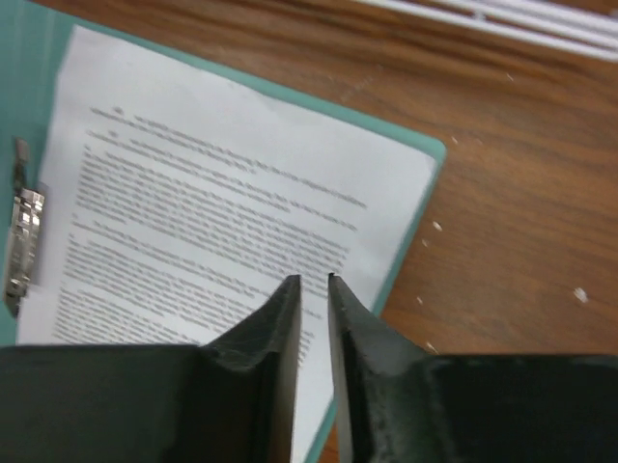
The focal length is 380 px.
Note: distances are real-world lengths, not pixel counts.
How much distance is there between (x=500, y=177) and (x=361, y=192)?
0.229 ft

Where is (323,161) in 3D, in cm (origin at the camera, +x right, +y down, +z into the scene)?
(0.5, -4.1, 20.3)

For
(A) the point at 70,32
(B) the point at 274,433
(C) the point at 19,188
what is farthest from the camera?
(C) the point at 19,188

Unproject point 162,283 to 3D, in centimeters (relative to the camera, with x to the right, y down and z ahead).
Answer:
(-9.4, 2.8, 23.5)

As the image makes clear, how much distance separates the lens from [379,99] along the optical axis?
191 mm

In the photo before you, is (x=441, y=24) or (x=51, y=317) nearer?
(x=441, y=24)

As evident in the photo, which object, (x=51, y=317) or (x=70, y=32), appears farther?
(x=51, y=317)

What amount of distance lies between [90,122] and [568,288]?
0.28 m

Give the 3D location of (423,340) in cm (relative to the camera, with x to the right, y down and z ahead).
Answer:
(6.2, 5.8, 21.3)

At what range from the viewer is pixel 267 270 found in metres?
0.22

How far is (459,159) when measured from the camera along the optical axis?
0.623ft

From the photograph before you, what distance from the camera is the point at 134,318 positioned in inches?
9.61

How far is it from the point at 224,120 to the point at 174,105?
1.21 inches

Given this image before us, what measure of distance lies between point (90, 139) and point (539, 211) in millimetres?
253

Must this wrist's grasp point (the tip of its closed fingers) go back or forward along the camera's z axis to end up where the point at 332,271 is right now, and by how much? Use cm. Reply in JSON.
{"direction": "forward", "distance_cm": 6.4}

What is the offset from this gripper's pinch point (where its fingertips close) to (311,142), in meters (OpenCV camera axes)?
(0.000, -0.069, 0.052)

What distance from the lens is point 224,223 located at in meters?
0.22

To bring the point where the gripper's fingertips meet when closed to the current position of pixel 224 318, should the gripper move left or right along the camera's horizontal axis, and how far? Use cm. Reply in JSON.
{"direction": "left", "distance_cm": 5.3}

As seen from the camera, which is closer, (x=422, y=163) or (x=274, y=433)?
(x=274, y=433)

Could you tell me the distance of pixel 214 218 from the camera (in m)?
0.22

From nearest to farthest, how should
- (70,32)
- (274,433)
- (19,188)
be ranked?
(274,433)
(70,32)
(19,188)

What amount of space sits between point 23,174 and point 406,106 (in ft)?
0.78

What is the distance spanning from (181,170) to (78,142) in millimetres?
68

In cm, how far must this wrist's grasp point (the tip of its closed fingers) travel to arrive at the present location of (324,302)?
7.2

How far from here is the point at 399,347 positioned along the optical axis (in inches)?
3.05

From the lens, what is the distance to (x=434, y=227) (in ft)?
0.65

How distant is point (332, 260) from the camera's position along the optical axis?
0.21 metres
